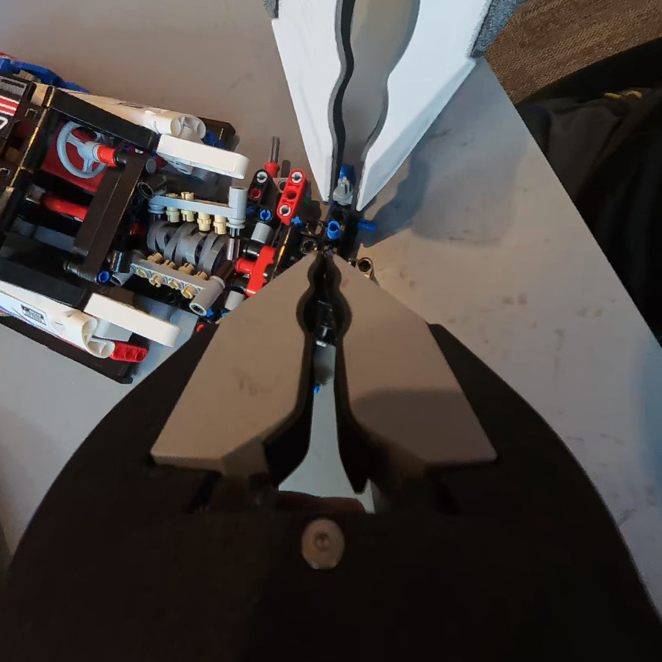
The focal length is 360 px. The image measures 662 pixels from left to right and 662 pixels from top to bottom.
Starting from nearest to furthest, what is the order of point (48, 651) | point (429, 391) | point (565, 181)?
point (48, 651) < point (429, 391) < point (565, 181)

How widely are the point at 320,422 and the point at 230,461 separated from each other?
0.107 metres

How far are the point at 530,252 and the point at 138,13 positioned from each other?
0.271m

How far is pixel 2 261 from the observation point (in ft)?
0.427

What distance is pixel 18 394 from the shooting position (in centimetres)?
19.6

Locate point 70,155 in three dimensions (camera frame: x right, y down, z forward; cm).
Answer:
(-10.9, -7.4, 14.3)

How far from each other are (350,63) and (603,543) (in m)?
0.137

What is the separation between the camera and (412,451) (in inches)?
2.71

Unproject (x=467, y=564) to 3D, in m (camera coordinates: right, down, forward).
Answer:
(0.018, 0.030, 0.052)

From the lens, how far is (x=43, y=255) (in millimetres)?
176

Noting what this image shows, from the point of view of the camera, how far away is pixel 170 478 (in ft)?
0.212

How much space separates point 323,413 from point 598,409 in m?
0.115

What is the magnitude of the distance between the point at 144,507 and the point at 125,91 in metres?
0.242

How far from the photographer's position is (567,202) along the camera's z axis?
0.163 m

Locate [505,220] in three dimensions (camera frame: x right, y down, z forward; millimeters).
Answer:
(82, -53, 166)

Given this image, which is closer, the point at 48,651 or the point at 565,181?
the point at 48,651

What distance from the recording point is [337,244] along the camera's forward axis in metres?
0.156

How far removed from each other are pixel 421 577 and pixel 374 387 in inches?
1.39

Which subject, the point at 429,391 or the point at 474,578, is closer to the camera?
the point at 474,578

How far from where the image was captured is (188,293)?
0.148 m

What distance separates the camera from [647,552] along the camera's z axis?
150 millimetres

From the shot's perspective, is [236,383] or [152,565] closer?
[152,565]

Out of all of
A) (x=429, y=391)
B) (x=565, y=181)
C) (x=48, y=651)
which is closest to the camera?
(x=48, y=651)
